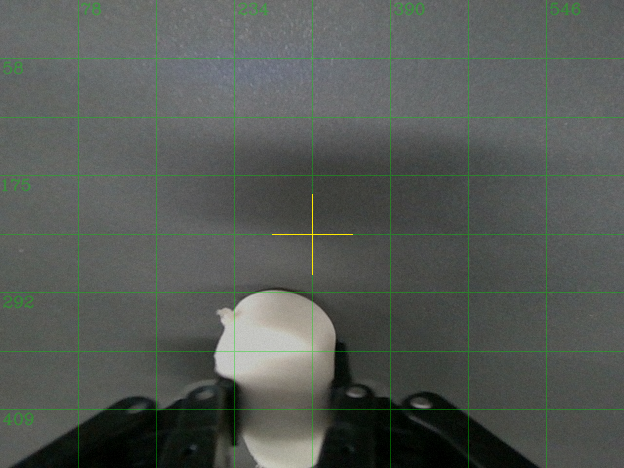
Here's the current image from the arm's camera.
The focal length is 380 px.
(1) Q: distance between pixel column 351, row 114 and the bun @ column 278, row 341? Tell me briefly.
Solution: About 8.0 cm.
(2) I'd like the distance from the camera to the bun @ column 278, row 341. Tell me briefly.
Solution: 12.6 cm, roughly.
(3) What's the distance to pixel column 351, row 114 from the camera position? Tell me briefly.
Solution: Around 12.7 cm.
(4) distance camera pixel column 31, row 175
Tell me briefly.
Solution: Estimated at 13.7 cm.
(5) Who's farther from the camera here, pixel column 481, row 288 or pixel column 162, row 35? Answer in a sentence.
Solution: That would be pixel column 481, row 288.
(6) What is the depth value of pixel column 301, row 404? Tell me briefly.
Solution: Maybe 12.8 cm.
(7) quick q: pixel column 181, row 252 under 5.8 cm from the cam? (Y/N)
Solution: N
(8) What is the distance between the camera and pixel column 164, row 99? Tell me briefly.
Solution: Roughly 12.7 cm.
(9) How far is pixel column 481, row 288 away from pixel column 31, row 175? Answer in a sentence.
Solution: My estimate is 17.3 cm.
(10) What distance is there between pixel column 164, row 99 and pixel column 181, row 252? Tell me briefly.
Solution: approx 5.5 cm
